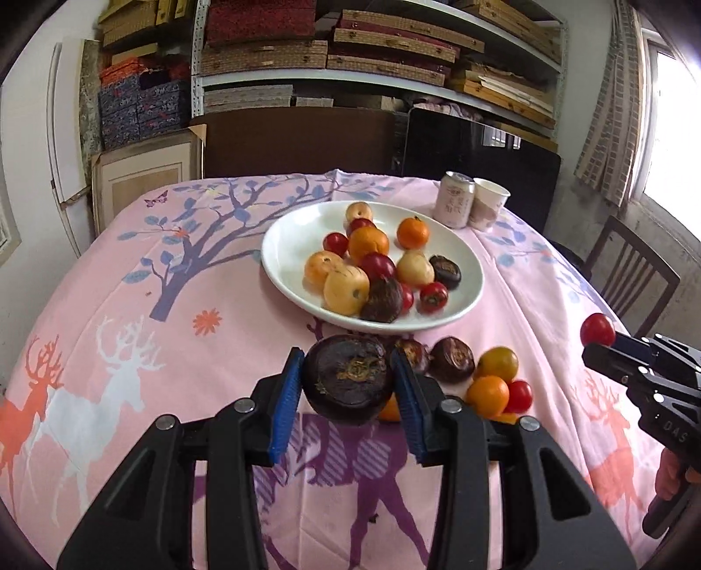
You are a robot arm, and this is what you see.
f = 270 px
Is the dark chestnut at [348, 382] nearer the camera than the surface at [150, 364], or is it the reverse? the dark chestnut at [348, 382]
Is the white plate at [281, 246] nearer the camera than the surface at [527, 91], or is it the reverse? the white plate at [281, 246]
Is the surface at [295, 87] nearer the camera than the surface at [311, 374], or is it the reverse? the surface at [311, 374]
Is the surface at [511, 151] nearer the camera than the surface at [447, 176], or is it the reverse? the surface at [447, 176]
